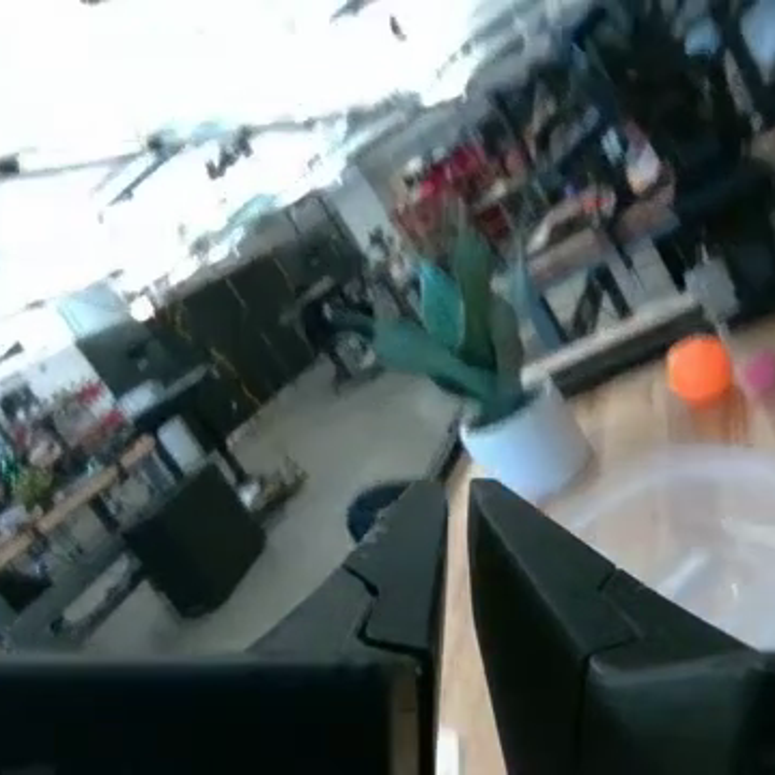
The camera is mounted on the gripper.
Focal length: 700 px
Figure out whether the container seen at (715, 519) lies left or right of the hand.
I'm going with right.
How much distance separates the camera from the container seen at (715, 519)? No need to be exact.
Its depth is about 43 cm.
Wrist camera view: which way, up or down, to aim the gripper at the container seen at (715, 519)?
In the picture, down.
